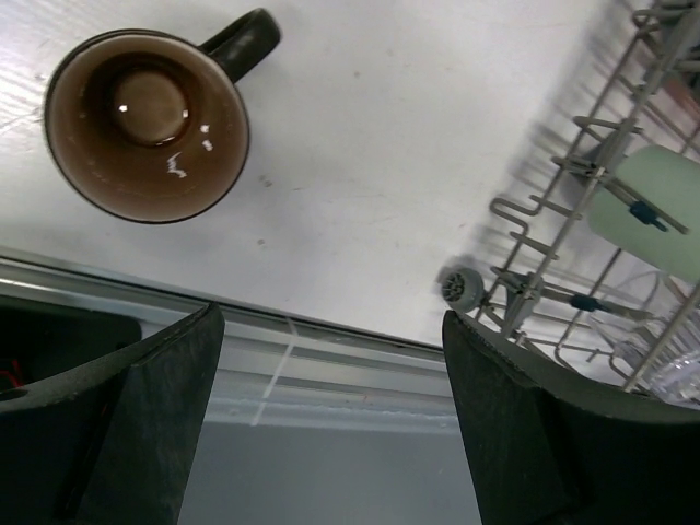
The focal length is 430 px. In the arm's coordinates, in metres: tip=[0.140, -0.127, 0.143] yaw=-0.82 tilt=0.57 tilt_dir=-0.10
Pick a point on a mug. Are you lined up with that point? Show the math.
Mug: at (147, 128)
Going straight down, the gripper lands at: (240, 192)
Offset right in the image ≈ -0.044 m
Offset up in the image ≈ 0.042 m
Image right, in the arm's axes = (cos(yaw), sin(yaw)) = (cos(-0.82), sin(-0.82)) = (0.682, -0.731)
Image up, in the arm's axes = (-sin(yaw), cos(yaw)) = (0.731, 0.682)
Move = offset right × image right + offset up × image up = -0.044 × (0.682, -0.731) + 0.042 × (0.731, 0.682) = (0.001, 0.061) m
Target = tip + move = (0.140, -0.127) + (0.001, 0.061) = (0.141, -0.066) m
Length of the move = √(0.001² + 0.061²) = 0.061 m
Lined up (within 0.02 m)? 0.061 ≥ 0.02, so no
